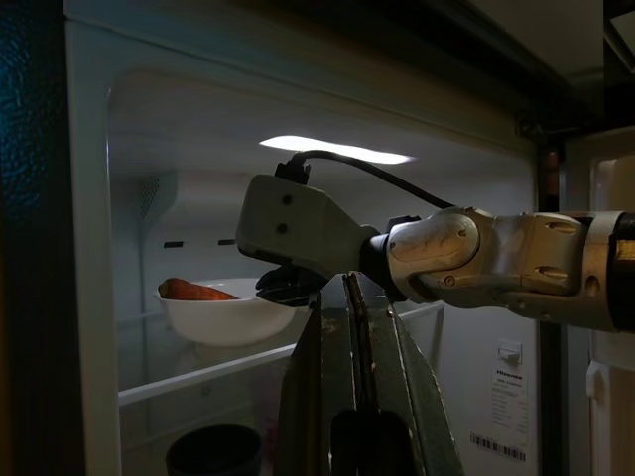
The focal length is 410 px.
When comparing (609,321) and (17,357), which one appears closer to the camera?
(17,357)

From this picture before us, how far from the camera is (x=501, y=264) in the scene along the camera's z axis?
0.221 meters

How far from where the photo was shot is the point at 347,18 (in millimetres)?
226

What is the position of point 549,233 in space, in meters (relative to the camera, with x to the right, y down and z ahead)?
(0.119, -0.002, 0.210)

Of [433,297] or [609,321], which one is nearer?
[609,321]

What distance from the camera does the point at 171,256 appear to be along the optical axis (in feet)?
1.805

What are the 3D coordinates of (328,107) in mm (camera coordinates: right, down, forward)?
(4, -85, 264)

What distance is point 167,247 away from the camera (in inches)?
21.40

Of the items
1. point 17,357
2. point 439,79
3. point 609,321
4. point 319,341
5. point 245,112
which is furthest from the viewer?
point 439,79

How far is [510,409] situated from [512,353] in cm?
7.1

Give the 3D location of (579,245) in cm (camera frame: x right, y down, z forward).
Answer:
(13.0, 0.4, 20.2)

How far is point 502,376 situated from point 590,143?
296 millimetres

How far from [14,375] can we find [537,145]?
51.6 cm

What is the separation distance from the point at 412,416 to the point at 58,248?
14.0cm

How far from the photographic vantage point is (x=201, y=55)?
19.6 cm

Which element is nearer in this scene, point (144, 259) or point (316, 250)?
point (316, 250)

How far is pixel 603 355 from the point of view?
0.359 m

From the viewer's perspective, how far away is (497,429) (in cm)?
51.4

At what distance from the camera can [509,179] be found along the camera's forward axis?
48.6cm

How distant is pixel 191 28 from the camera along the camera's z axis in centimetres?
18.8

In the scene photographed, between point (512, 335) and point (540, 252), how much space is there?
336mm

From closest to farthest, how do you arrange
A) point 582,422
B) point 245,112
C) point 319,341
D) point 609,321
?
1. point 319,341
2. point 609,321
3. point 245,112
4. point 582,422
